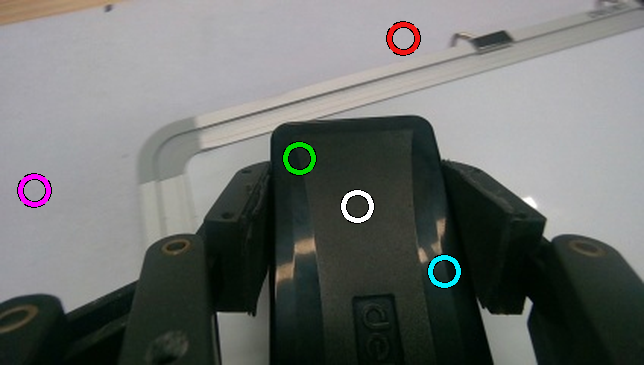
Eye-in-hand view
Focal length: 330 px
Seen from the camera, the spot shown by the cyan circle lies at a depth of 78 millimeters.
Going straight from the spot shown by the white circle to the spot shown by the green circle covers 21 millimeters.
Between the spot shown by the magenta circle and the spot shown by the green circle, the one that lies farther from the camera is the spot shown by the magenta circle.
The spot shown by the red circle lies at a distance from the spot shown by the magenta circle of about 185 millimeters.
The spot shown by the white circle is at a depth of 86 millimeters.
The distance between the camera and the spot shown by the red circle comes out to 173 millimeters.
